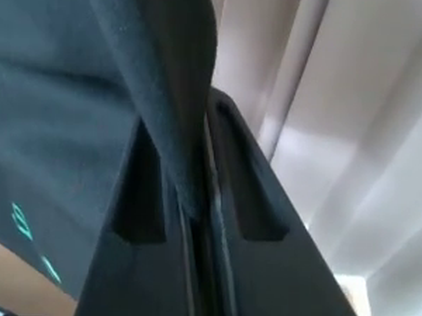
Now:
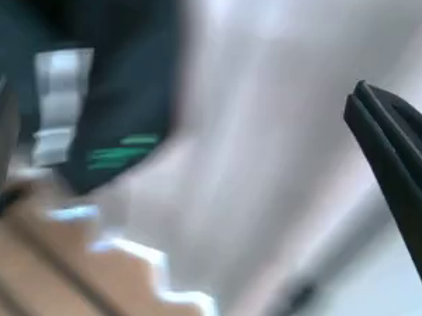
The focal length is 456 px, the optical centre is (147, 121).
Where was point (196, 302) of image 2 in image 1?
[346, 285]
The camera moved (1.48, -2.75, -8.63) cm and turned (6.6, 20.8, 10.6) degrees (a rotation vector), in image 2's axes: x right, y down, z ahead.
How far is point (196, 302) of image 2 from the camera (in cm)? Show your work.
Match in image 1: (346, 285)
Lens distortion: small
Without the rotation = (346, 285) rotated by (-6.6, -20.8, -10.6) degrees = (203, 305)
Disparity in x = 203 - 196 = 7 px, too small to triangulate
Estimated depth ~ 127.2 cm
